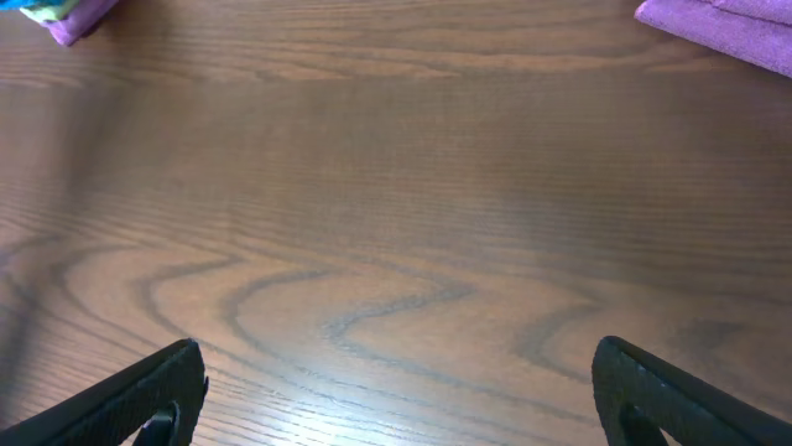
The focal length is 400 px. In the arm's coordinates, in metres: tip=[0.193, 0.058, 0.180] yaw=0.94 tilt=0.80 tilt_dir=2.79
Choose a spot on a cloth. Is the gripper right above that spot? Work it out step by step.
Cloth: at (755, 39)
Where the gripper would land: (469, 365)
Offset right in the picture ≈ 0.200 m
Offset up in the picture ≈ 0.206 m
Picture right, in the arm's axes = (cos(yaw), sin(yaw)) = (cos(0.94), sin(0.94)) = (0.590, 0.808)
Picture up, in the arm's axes = (-sin(yaw), cos(yaw)) = (-0.808, 0.590)
Move = offset right * picture right + offset up * picture up = 0.200 * (0.590, 0.808) + 0.206 * (-0.808, 0.590) = (-0.048, 0.283) m
Goal = tip + move = (0.193, 0.058) + (-0.048, 0.283) = (0.145, 0.341) m
Length of the move = sqrt((-0.048)^2 + 0.283^2) = 0.287 m
Lined up (within 0.02 m)? 0.287 >= 0.02, so no
